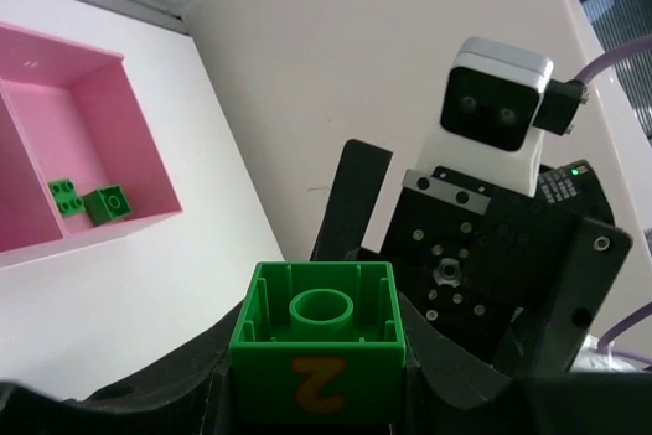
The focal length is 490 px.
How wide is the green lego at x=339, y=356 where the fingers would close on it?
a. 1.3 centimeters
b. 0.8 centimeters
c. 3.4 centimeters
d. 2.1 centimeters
c
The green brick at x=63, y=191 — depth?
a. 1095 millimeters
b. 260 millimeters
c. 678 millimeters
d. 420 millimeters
d
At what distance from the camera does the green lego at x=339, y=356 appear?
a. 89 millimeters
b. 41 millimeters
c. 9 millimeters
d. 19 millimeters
a
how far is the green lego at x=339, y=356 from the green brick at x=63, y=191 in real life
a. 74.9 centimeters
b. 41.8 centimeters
b
